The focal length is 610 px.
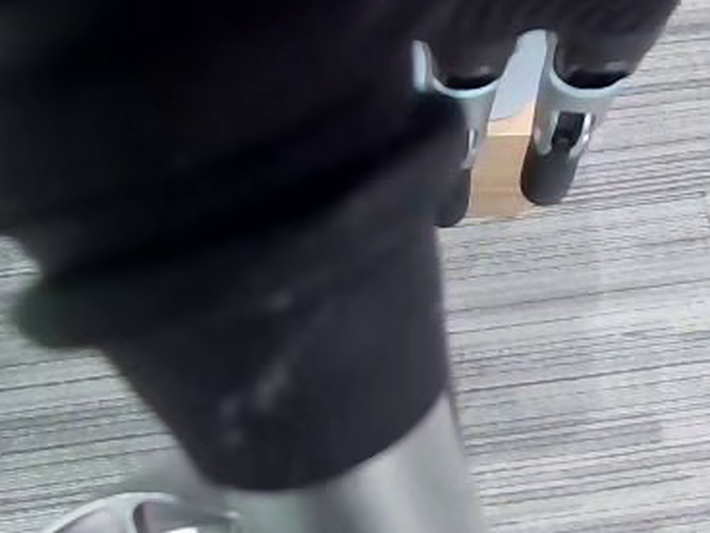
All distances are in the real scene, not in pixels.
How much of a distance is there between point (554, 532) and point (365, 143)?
57.8 cm

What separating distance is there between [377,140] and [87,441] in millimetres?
573

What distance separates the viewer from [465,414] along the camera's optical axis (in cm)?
58.8

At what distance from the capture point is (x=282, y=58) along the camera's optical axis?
7.1 cm

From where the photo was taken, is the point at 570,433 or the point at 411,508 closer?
the point at 411,508

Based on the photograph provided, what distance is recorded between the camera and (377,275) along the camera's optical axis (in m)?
0.099

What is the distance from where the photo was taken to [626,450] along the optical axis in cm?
58.0

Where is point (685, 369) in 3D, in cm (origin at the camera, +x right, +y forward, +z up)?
(32.6, 59.7, -10.3)

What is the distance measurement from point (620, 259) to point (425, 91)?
1.883ft

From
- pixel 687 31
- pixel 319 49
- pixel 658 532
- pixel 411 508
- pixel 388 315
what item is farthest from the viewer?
pixel 687 31

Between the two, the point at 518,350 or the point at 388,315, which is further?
the point at 518,350

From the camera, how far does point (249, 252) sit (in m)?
0.081

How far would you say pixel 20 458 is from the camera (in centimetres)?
56.1

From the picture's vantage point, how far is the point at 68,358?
581 mm

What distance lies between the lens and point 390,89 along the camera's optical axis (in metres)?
0.086

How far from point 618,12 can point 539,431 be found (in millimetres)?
551

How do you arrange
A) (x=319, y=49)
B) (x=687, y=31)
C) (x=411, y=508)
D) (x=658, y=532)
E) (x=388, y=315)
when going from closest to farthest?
(x=319, y=49)
(x=388, y=315)
(x=411, y=508)
(x=658, y=532)
(x=687, y=31)

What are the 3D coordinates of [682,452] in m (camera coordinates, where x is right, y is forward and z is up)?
(0.315, 0.579, -0.181)

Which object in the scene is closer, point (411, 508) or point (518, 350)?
point (411, 508)

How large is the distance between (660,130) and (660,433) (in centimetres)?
31.0

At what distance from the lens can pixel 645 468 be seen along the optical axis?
1.889ft

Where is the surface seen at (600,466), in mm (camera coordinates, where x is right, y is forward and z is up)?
(236, 576, -193)

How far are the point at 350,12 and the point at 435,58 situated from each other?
0.109 ft
